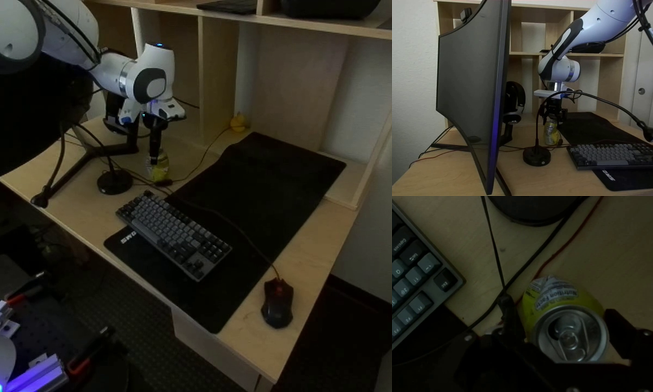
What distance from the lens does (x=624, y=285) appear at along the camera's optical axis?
248 mm

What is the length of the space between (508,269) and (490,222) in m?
0.057

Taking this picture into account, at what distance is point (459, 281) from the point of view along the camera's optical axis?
22.1cm

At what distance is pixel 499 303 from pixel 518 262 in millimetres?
55

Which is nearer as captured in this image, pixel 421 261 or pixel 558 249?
pixel 421 261

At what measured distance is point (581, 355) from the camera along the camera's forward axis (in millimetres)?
145

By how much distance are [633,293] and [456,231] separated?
22.9 centimetres

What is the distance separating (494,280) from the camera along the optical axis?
0.811 ft

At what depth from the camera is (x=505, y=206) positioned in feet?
0.686

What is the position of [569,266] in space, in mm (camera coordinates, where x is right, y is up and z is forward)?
(58, 34, 243)

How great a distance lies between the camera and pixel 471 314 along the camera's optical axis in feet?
0.839

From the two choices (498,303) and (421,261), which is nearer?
(421,261)

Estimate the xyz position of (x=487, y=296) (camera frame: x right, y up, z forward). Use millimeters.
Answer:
(-44, -3, 251)

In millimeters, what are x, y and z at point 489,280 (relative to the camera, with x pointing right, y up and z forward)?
(-41, 16, 247)

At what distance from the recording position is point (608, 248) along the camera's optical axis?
0.783 feet

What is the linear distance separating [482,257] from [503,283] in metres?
0.040

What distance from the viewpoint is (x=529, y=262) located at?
0.240 meters

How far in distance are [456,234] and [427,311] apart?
9.5cm

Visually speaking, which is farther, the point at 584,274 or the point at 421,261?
the point at 584,274

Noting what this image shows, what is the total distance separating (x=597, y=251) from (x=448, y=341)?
219 millimetres

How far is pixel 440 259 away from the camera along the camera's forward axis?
0.219 metres
